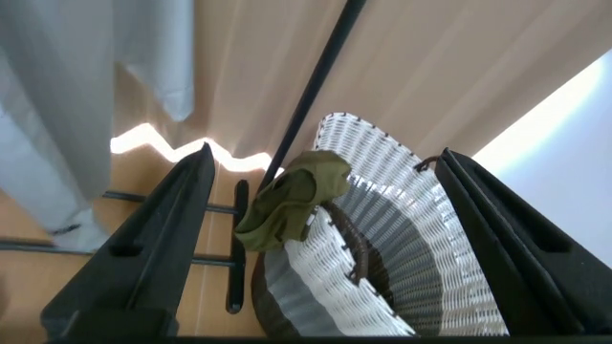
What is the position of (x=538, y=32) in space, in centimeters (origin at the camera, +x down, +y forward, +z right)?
(-31.8, 70.7, 53.8)

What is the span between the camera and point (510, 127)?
90.0cm

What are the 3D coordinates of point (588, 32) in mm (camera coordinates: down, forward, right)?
(-311, 693, 638)

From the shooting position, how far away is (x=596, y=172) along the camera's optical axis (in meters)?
0.711

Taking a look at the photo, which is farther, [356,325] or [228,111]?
[228,111]

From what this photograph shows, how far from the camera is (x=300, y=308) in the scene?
54.1 cm

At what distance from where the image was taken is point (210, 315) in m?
0.685

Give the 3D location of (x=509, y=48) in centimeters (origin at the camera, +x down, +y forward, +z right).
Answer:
(-29.5, 73.8, 49.0)

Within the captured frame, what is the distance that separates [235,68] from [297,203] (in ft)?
1.544

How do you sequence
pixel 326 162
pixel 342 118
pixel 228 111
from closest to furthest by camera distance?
pixel 326 162 < pixel 342 118 < pixel 228 111

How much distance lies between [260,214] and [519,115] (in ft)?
2.732

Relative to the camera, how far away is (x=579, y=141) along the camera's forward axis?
0.747m

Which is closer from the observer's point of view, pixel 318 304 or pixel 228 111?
pixel 318 304

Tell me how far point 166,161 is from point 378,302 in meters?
0.663

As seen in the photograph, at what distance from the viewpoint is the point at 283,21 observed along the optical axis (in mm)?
663

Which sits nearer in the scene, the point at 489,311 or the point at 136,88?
the point at 489,311

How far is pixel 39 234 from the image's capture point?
0.639m

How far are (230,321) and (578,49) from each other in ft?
3.355

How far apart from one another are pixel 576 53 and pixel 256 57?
2.485 ft

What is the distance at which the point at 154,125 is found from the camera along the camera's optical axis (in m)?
0.861

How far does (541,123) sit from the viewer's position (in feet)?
2.704

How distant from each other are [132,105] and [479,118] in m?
0.965

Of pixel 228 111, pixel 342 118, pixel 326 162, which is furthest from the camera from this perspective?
pixel 228 111
